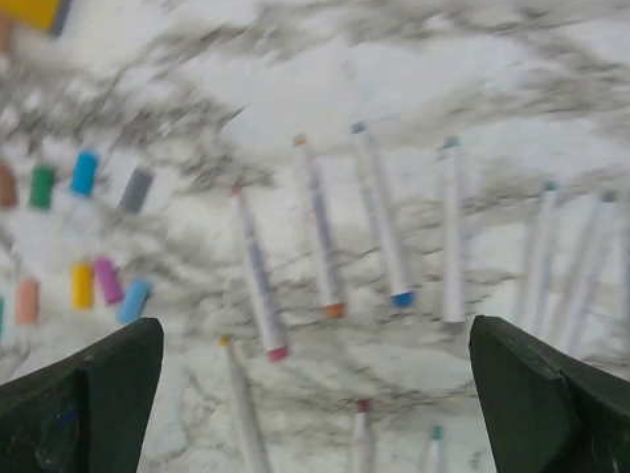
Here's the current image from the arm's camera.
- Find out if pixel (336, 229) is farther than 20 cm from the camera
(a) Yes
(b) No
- (a) Yes
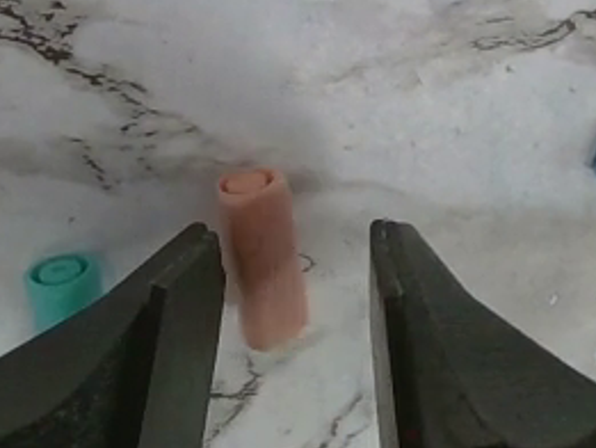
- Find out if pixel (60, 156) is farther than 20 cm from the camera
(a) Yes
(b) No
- (b) No
